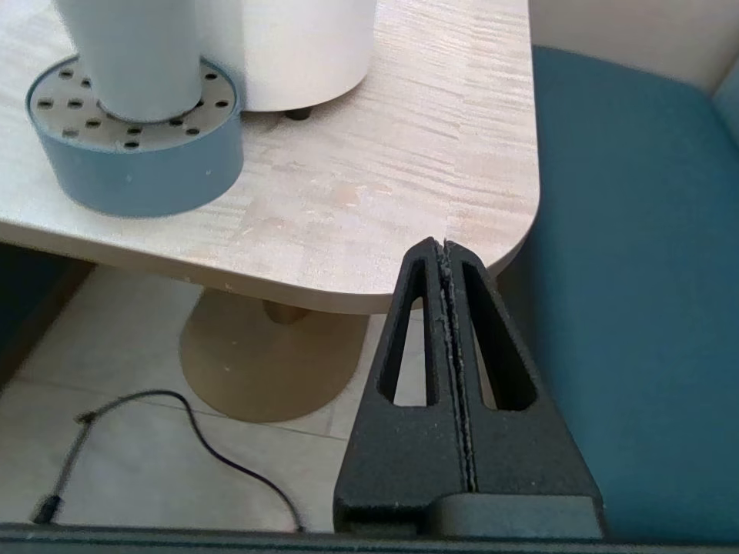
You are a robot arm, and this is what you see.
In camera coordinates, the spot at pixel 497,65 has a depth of 514 millimetres.
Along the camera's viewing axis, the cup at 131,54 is 269 millimetres out.
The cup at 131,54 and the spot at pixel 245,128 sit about 122 millimetres from each other.
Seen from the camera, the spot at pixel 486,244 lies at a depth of 335 millimetres.
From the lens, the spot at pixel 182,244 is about 304 millimetres away.
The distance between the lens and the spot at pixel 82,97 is 307 millimetres.
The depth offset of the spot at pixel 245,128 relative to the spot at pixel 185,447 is -550 millimetres.
